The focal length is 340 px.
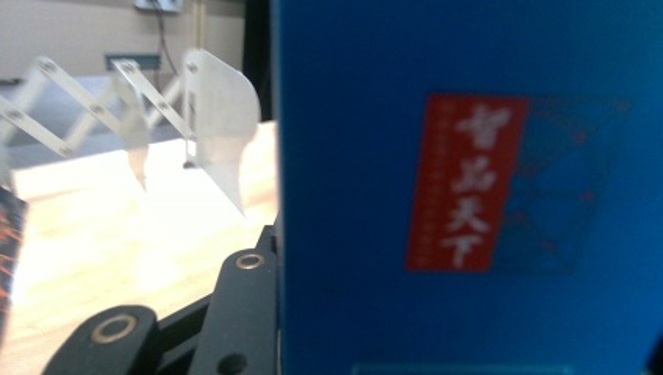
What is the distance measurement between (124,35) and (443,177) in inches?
65.22

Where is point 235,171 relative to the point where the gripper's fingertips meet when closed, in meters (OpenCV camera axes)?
(-0.130, -0.026, 0.312)

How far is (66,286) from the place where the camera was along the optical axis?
0.302 m

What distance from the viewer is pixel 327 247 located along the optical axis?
2.16 inches

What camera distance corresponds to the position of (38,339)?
0.858 feet

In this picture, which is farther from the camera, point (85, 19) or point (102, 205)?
point (85, 19)

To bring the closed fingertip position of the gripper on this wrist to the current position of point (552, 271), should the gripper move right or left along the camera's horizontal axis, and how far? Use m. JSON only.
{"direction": "right", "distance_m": 0.025}

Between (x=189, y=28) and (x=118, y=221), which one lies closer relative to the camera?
(x=118, y=221)

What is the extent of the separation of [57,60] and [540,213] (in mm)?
1642

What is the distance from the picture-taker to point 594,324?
0.061m

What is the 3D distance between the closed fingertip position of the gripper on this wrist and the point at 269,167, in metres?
0.458

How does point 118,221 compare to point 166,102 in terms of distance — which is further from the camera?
point 166,102

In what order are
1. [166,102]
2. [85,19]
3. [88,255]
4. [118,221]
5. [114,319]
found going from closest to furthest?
[114,319], [88,255], [118,221], [166,102], [85,19]

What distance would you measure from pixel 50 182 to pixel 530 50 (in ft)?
1.693

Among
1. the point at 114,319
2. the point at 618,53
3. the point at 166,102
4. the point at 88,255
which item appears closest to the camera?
the point at 618,53

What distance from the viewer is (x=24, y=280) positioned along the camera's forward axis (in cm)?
29.7

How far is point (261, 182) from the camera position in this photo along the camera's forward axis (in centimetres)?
51.5

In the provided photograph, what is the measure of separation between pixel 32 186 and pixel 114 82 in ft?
0.533

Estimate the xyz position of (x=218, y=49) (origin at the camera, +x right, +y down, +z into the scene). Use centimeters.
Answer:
(-56.1, -68.8, 168.3)

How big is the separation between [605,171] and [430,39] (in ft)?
0.110

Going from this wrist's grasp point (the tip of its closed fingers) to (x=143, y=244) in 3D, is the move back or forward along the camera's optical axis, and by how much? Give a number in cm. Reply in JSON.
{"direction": "forward", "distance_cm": 25.0}

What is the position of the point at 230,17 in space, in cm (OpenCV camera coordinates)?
(-48.5, -81.9, 163.2)

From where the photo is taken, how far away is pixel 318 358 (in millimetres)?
63

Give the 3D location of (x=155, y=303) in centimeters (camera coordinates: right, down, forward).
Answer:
(-16.1, 10.8, 31.0)

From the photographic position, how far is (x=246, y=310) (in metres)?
0.067

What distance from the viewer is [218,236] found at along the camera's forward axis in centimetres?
40.0

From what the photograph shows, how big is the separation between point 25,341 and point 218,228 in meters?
0.192
